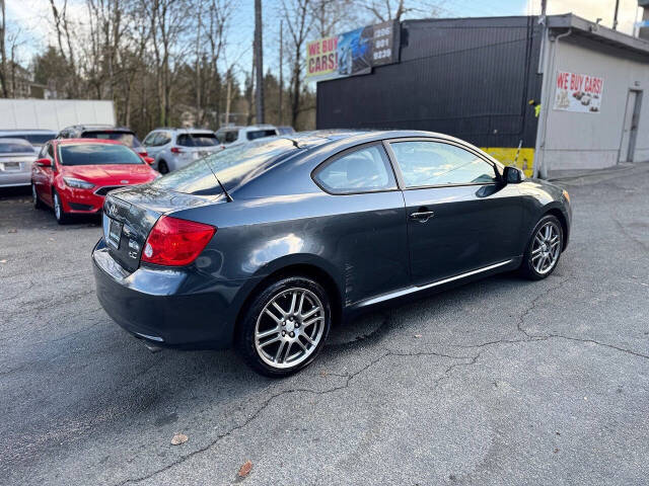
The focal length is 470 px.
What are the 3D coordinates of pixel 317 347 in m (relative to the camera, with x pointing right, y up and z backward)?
(-0.05, -0.72, -3.25)

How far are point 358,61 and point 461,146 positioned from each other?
16620mm

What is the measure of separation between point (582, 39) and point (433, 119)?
4.96 metres

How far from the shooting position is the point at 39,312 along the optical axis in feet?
14.0

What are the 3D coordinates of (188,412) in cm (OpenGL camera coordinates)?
(-81, -100, -279)

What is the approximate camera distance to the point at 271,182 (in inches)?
121

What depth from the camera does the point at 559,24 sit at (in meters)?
12.5

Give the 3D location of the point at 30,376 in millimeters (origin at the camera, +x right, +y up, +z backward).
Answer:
(-1984, -901, -3191)

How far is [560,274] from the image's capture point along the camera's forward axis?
201 inches

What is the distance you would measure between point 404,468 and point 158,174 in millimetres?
7926

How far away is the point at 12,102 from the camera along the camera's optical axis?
69.2ft

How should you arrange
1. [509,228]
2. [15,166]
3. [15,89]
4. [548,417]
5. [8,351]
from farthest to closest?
[15,89], [15,166], [509,228], [8,351], [548,417]

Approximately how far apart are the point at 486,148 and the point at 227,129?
8620 millimetres

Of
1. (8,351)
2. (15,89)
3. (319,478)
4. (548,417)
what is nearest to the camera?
(319,478)

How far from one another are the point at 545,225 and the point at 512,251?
1.96 ft

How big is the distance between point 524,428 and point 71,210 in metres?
7.43

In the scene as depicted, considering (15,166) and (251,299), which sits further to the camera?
(15,166)

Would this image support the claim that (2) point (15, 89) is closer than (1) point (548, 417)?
No

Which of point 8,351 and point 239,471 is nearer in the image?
point 239,471

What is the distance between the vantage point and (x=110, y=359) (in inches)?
133

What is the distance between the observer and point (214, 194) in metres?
3.02

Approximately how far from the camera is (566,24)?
12383mm

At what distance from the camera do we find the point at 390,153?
3.64m
